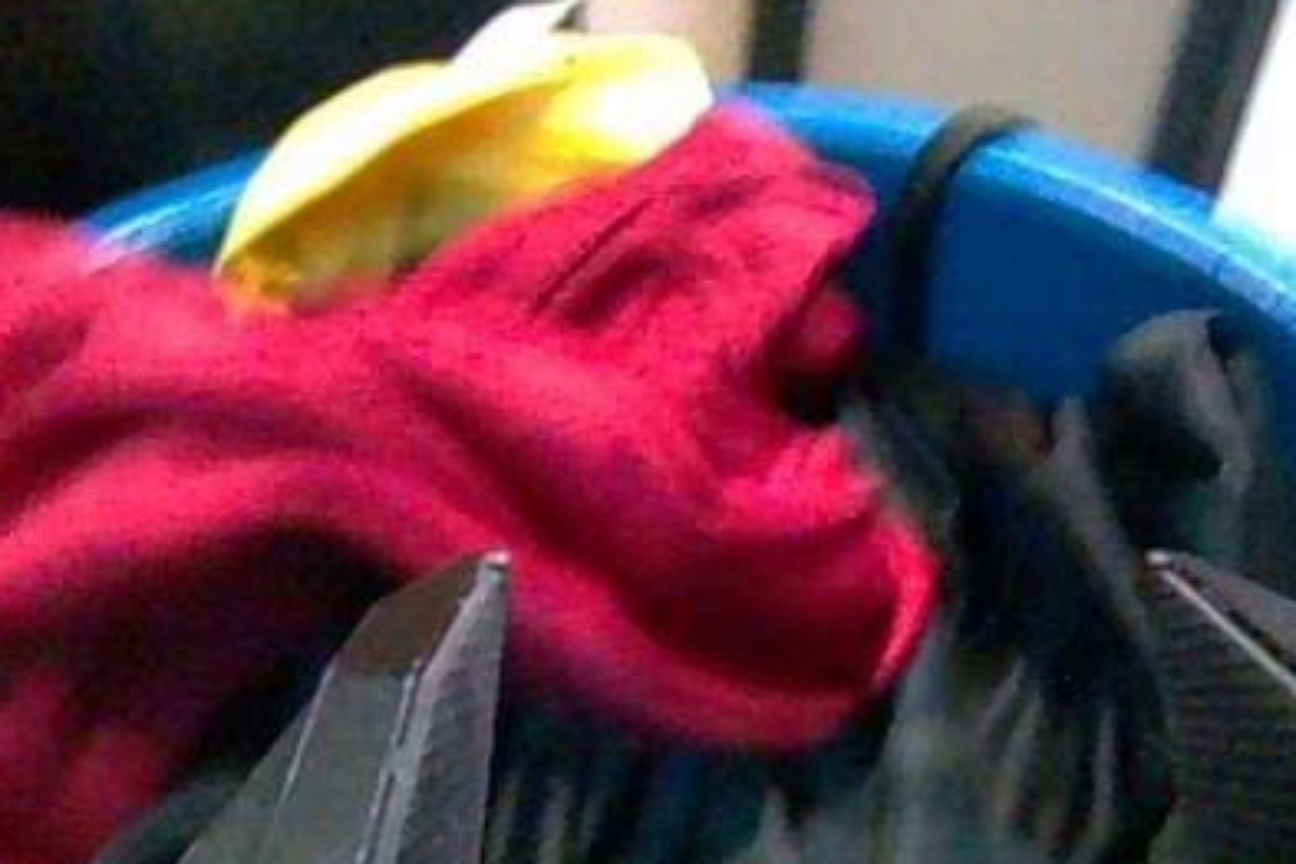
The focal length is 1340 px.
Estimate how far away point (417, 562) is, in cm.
17.1
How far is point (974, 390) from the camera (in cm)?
26.8
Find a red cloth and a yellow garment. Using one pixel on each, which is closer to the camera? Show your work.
Red cloth: pixel (156, 486), depth ≈ 17.2 cm
Yellow garment: pixel (420, 150), depth ≈ 25.1 cm
Compare the depths: 17.2 < 25.1
Answer: red cloth
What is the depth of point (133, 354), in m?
0.18
